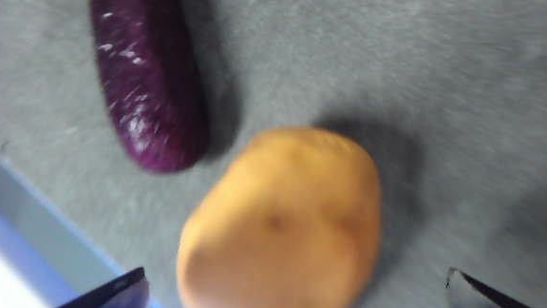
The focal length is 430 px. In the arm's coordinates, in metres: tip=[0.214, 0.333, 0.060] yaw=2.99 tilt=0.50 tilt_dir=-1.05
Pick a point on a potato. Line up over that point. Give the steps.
Potato: at (277, 254)
Going straight down, the gripper lands at: (298, 278)
Gap right in the image: about -0.005 m
Gap up in the image: about 0.007 m
Image right, in the arm's axes = (cos(yaw), sin(yaw)) = (cos(2.99), sin(2.99)) = (-0.989, 0.151)
Image up, in the arm's axes = (-sin(yaw), cos(yaw)) = (-0.151, -0.989)
Move = gap right * image right + gap up * image up = -0.005 * (-0.989, 0.151) + 0.007 * (-0.151, -0.989) = (0.004, -0.008) m
New position = tip + move = (0.214, 0.333) + (0.004, -0.008) = (0.218, 0.325) m
Distance to move = sqrt(0.004^2 + (-0.008)^2) = 0.009 m
Already lined up (within 0.02 m)? 0.009 < 0.02, so yes
